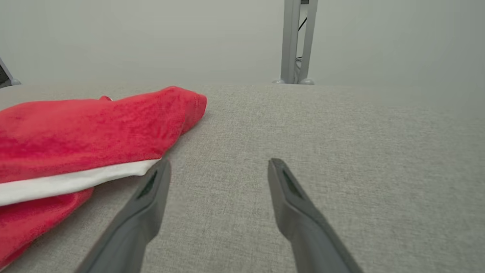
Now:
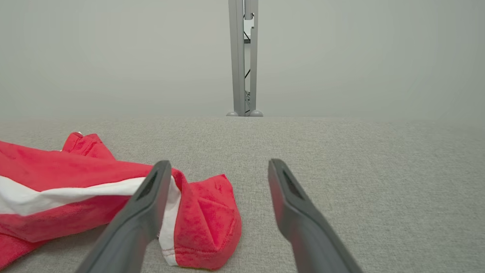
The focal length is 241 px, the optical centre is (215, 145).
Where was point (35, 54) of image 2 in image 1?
[62, 11]
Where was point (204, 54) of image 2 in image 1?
[250, 8]
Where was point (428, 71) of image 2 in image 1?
out of view
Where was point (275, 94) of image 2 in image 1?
[332, 60]
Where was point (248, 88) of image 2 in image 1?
[300, 54]
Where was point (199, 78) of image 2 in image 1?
[241, 39]
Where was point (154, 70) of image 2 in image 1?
[190, 29]
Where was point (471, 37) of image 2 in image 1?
out of view
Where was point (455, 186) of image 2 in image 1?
out of view
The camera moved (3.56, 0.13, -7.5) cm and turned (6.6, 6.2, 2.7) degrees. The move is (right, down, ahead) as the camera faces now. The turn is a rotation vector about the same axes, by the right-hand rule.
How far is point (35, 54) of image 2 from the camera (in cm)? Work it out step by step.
Same point in image 1: (62, 11)
Lens distortion: small
Corrected for the turn = (62, 11) rotated by (-6.6, -6.2, -2.7) degrees = (27, 44)
Shift in y = 44 - 54 = -10 px
Pixels from centre = 44 - 145 = -101 px
Depth = (focal length * move down - pixels from centre * move ahead) / shift = (241 * 0.13 - (-101) * (-7.5)) / (-10) = (31.33 - 757.5) / (-10) = -726.17 / (-10) = 72.6 cm
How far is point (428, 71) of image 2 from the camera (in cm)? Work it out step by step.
Same point in image 1: out of view, so can't triangulate
Depth ~ 58.7 cm
